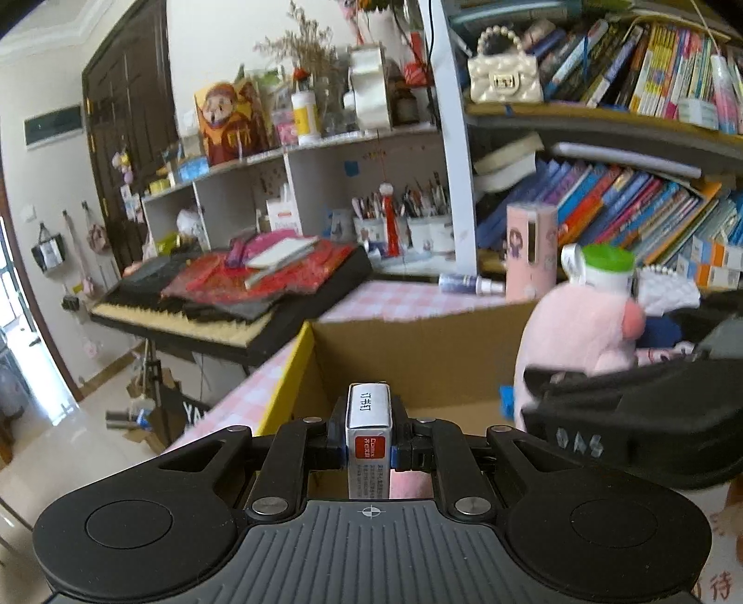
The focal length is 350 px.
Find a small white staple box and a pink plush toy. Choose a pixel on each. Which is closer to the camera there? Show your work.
Small white staple box: pixel (370, 401), depth ≈ 11.3 cm
Pink plush toy: pixel (586, 330), depth ≈ 14.8 cm
Comparison: 11.3 < 14.8
Closer: small white staple box
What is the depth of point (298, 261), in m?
0.676
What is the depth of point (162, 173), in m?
1.057
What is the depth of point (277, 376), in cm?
45.7
